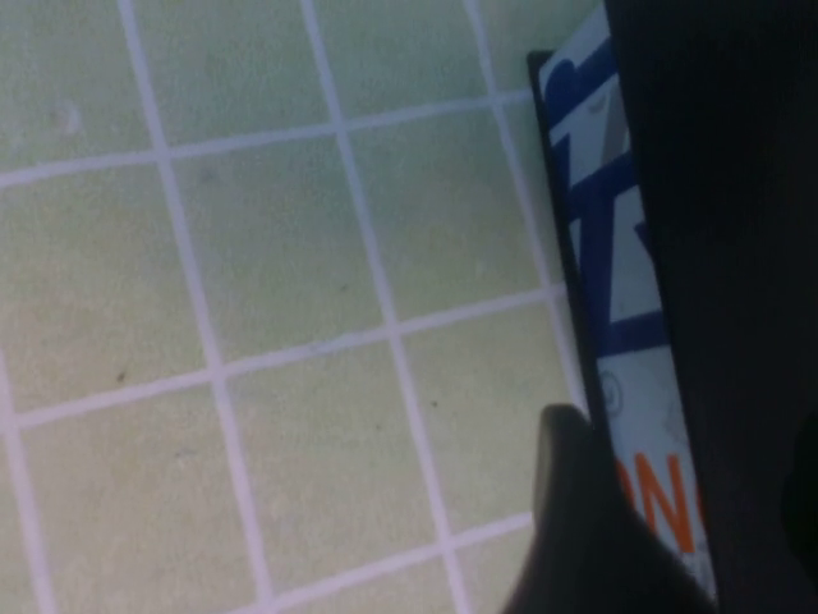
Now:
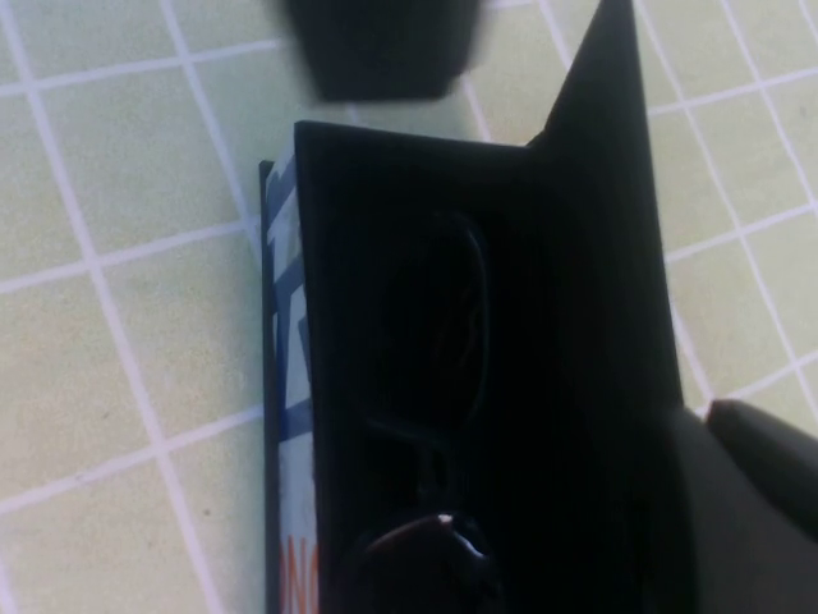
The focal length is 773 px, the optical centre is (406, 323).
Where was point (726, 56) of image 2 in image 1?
out of view
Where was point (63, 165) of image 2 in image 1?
[316, 17]
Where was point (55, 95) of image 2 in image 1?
out of view
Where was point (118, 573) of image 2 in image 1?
[345, 452]
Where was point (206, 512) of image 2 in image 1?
[434, 404]
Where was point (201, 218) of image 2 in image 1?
[449, 89]
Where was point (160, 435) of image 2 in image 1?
[394, 316]
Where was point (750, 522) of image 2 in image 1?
on the gripper
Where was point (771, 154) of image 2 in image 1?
out of view
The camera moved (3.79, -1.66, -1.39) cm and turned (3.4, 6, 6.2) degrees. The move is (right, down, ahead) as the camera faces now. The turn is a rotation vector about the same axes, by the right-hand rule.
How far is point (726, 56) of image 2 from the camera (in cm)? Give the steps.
Same point in image 1: out of view, so can't triangulate
Depth by eye ~ 27.3 cm
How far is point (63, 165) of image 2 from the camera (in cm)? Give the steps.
Same point in image 1: (316, 17)
Lens distortion: small
Corrected for the turn = (316, 17) rotated by (-3.4, -6, -6.2) degrees = (205, 79)
Shift in x = 205 - 63 = 142 px
Pixels from centre = 205 - 406 = -201 px
Depth = (focal length * move right - pixels from centre * move ahead) / shift = (773 * 3.79 - (-201) * (-1.39)) / 142 = (2929.67 - 279.39) / 142 = 2650.28 / 142 = 18.7 cm
